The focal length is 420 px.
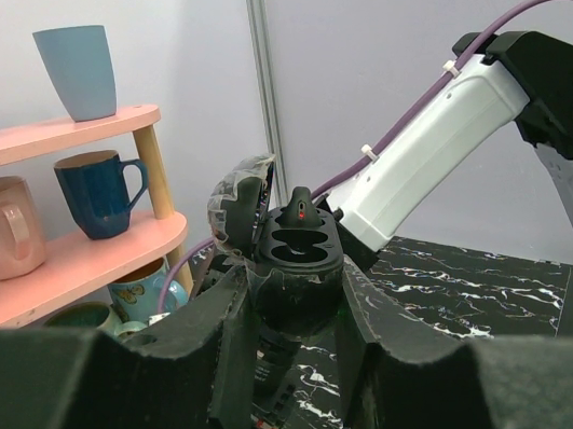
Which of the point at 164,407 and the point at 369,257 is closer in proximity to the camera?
the point at 164,407

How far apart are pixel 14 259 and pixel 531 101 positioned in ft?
1.857

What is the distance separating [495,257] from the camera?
0.781m

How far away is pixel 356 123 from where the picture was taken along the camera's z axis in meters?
0.942

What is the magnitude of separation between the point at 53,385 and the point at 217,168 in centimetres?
96.0

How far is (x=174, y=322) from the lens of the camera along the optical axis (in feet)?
0.278

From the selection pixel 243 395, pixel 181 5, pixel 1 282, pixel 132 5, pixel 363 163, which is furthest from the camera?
pixel 181 5

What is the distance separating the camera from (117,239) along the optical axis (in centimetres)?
59.1

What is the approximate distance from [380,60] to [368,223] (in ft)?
1.997

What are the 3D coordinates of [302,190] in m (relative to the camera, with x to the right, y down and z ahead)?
(0.006, -0.008, 0.141)

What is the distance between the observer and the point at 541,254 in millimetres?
803

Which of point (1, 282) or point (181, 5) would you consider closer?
point (1, 282)

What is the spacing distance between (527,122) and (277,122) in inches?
29.69

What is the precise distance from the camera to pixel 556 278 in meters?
0.692

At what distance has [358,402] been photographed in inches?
2.96

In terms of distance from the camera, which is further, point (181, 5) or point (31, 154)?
point (181, 5)

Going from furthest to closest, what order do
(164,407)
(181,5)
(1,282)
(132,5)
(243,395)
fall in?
(181,5) → (132,5) → (1,282) → (243,395) → (164,407)

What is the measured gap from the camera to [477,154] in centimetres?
80.5

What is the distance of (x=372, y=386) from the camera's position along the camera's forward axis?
62mm

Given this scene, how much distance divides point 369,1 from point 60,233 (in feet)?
2.347

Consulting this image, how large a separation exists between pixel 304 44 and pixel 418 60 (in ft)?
0.885

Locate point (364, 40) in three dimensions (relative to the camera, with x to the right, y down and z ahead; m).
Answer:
(0.161, -0.361, 0.858)

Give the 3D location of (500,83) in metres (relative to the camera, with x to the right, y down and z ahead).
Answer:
(0.166, -0.102, 0.317)
